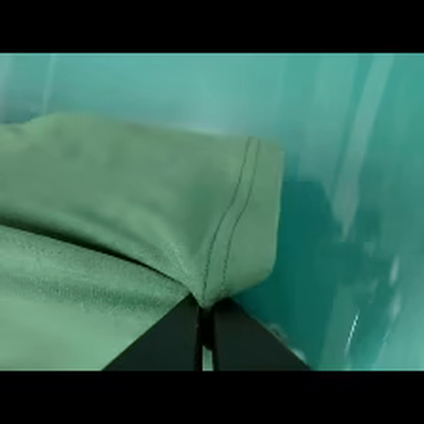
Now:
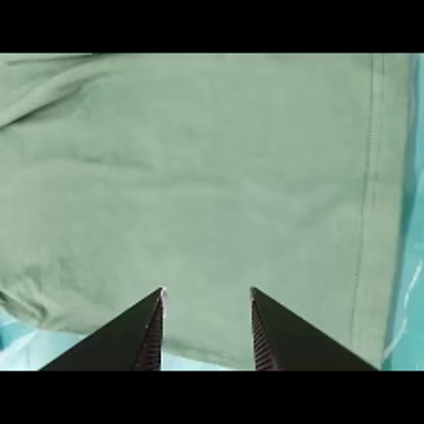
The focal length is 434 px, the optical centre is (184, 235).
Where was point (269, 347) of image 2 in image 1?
on the gripper
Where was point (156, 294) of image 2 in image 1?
on the gripper
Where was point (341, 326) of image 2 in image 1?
out of view
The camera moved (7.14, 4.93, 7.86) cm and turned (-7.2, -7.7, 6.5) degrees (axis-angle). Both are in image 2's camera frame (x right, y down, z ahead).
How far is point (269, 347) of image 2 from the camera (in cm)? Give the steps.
Same point in image 1: it moves with the camera, so can't triangulate
Estimated depth ≈ 13.4 cm
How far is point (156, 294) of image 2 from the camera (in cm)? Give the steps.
Same point in image 1: it moves with the camera, so can't triangulate
Estimated depth ≈ 16.1 cm
